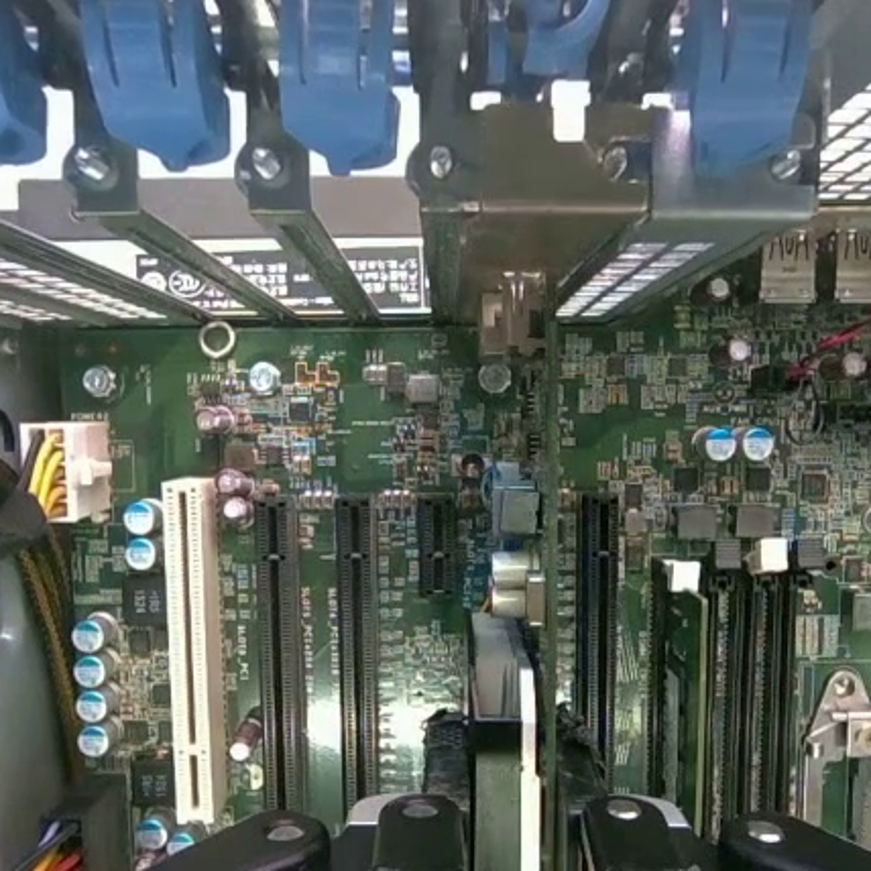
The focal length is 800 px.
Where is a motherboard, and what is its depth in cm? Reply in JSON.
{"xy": [422, 462], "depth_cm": 20.5}
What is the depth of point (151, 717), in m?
0.208
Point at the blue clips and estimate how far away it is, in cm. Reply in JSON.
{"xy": [338, 76], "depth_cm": 7.9}
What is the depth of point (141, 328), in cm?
20.0
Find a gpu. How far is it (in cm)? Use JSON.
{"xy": [501, 813], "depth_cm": 12.6}
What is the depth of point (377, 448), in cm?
20.5
